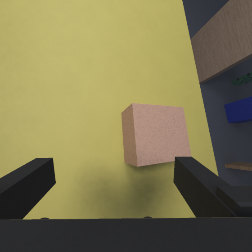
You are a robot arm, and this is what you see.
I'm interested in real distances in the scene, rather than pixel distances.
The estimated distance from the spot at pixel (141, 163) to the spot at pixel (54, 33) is thirteen inches.
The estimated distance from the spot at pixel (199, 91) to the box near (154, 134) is twelve inches.
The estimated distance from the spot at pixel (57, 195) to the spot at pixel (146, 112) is eight inches.
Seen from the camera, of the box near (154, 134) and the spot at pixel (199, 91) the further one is the spot at pixel (199, 91).
